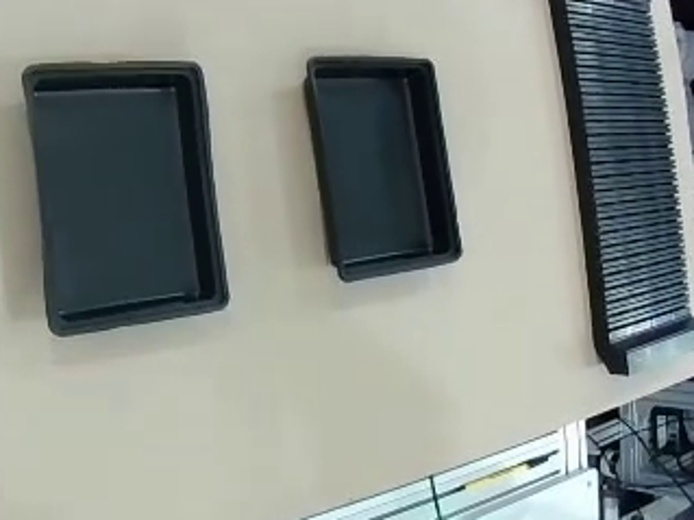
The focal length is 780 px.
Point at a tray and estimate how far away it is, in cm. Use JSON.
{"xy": [122, 142], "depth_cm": 56.6}
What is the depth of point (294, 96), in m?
0.643
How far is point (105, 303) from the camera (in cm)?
56.6
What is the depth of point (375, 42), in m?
0.683
